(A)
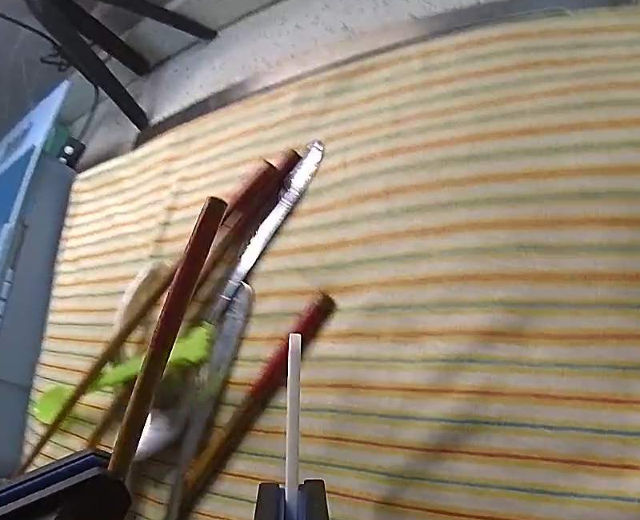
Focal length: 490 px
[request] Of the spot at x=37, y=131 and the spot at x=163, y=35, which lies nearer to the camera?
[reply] spot at x=37, y=131
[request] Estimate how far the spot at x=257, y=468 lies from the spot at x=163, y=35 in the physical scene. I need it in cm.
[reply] 40.9
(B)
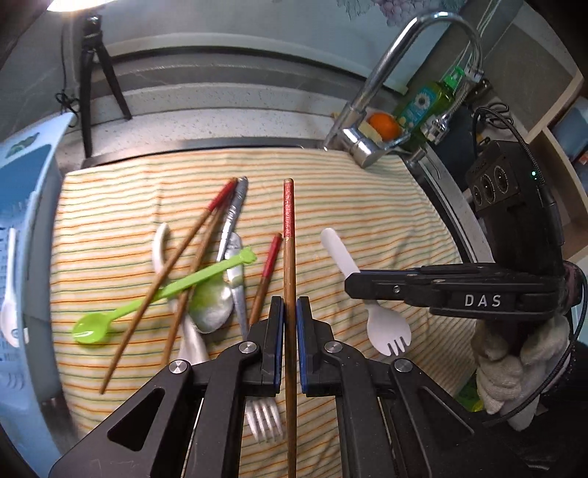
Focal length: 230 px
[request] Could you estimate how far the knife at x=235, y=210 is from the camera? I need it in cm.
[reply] 21.5
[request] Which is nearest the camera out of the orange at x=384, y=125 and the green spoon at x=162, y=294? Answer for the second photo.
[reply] green spoon
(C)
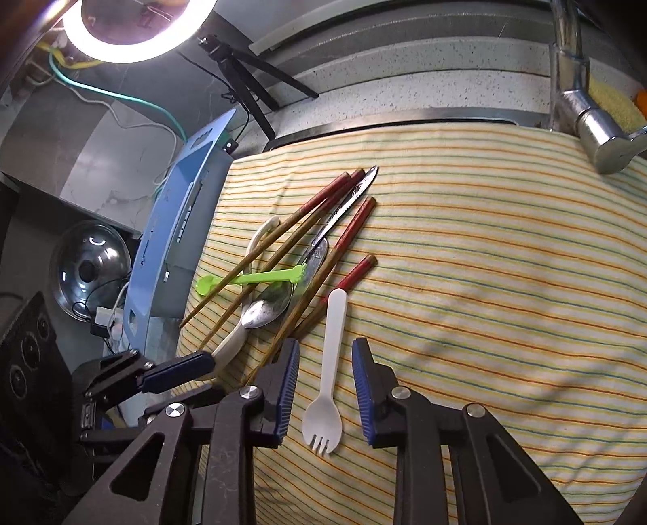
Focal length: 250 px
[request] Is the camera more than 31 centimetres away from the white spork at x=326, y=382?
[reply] No.
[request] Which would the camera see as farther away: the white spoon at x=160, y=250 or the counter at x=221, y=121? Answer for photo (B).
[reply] counter
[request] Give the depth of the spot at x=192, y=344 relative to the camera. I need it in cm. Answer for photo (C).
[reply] 25.1
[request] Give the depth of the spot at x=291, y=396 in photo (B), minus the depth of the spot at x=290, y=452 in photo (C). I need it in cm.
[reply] -5.0
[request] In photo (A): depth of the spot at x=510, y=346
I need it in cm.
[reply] 13.8
